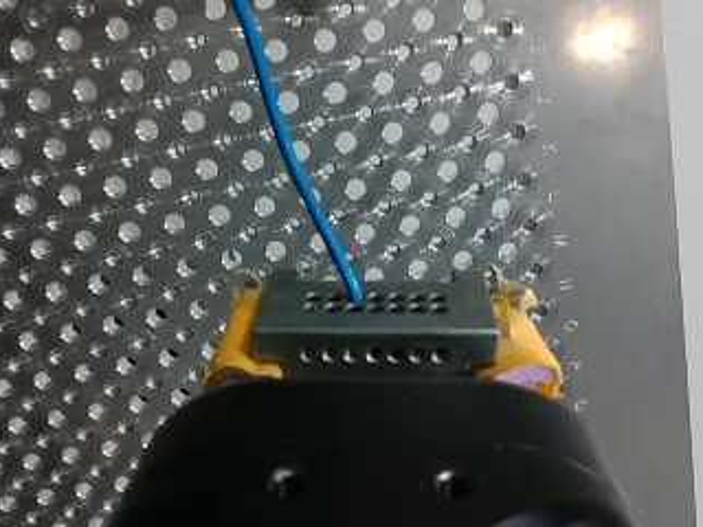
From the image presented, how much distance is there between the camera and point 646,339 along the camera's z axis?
32.3cm

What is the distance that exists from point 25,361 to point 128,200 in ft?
0.305

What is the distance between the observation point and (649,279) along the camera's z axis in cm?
31.5

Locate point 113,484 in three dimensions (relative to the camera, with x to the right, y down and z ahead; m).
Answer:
(-0.117, 0.109, 0.328)

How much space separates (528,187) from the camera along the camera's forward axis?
30.6cm

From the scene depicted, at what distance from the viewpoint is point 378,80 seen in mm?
295

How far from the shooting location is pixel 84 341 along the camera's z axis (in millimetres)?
310

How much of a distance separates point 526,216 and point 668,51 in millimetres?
97

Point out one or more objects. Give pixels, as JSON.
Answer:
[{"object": "connector", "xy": [372, 319]}]

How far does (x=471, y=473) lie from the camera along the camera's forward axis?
0.075 m

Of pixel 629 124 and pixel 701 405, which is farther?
pixel 701 405

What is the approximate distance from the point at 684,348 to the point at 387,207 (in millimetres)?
164

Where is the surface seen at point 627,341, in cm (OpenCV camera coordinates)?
(13.7, 3.9, 32.4)

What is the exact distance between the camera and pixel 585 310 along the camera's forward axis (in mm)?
321

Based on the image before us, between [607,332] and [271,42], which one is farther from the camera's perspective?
[607,332]

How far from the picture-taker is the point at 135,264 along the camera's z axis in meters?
0.301

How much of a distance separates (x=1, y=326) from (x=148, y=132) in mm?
115
